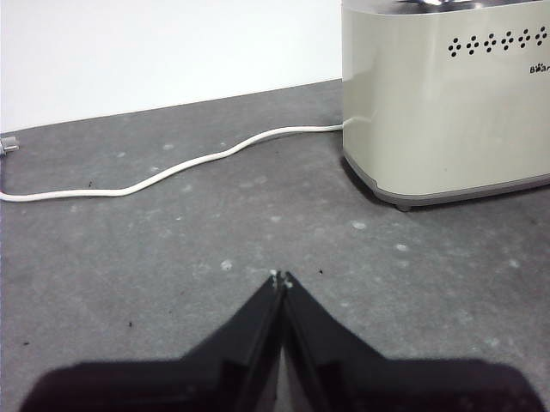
- Is it more than 200 mm from the camera to the surface at (x=428, y=43)? Write 1 for yes and 0 for no.
- 1
- What's the distance from my viewpoint to the surface at (x=198, y=273)? A rough figure will do.
- ~320 mm
- Where along the depth axis is the surface at (x=118, y=391), counting from the camera? A rough figure will do.
- ~52 mm
- how far away is the surface at (x=214, y=323) from the camera in this shot
A rough figure will do.
- ~274 mm
